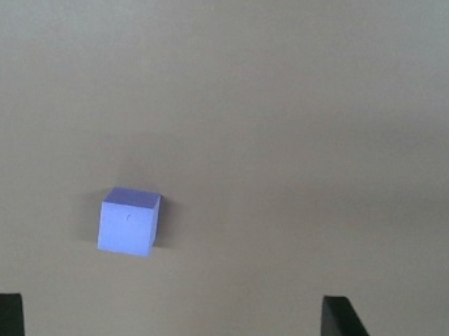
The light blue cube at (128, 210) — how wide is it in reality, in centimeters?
The real-world width of the light blue cube at (128, 210) is close to 6.3 cm.

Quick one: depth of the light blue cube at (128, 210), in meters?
Seen from the camera, the light blue cube at (128, 210) lies at a depth of 0.580 m.

